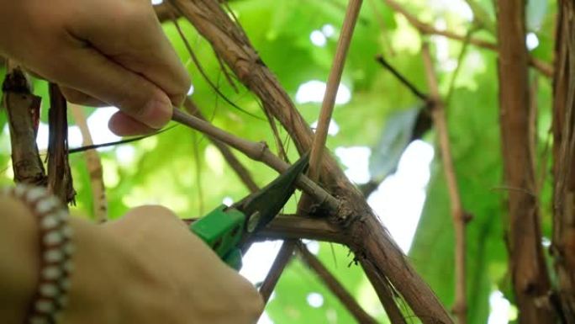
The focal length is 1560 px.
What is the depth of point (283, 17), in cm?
174.7
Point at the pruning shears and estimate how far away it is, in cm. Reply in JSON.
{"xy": [246, 215], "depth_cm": 100.7}
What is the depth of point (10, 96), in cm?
119.1
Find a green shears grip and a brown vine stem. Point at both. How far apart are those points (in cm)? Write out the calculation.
Green shears grip: at (222, 233), depth: about 97.2 cm
Brown vine stem: at (256, 155), depth: about 109.3 cm
Difference across the image: about 5.3 cm
Depth difference = 109.3 - 97.2 = 12.1 cm
Distance = sqrt(difference across the image^2 + depth difference^2) = sqrt(5.3^2 + 12.1^2) = 13.2 cm
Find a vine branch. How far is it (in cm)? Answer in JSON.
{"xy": [92, 167], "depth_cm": 133.9}
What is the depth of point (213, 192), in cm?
168.8
